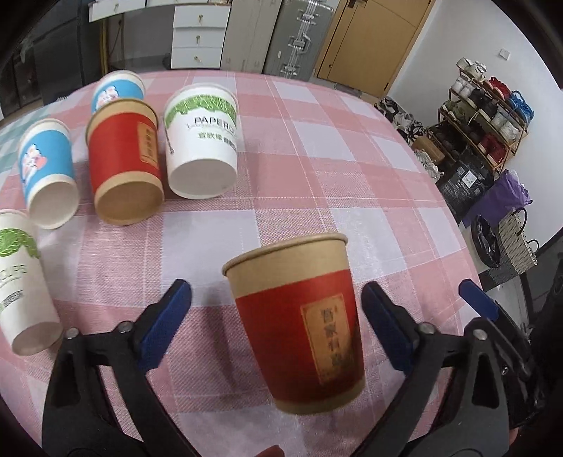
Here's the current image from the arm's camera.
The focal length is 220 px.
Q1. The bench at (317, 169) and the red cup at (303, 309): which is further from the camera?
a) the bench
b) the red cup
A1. a

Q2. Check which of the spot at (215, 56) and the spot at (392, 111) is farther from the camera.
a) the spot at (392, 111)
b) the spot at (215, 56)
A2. a

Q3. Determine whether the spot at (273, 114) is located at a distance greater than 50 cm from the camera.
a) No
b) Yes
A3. a

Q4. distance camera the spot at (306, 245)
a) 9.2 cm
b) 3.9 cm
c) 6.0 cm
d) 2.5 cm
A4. a

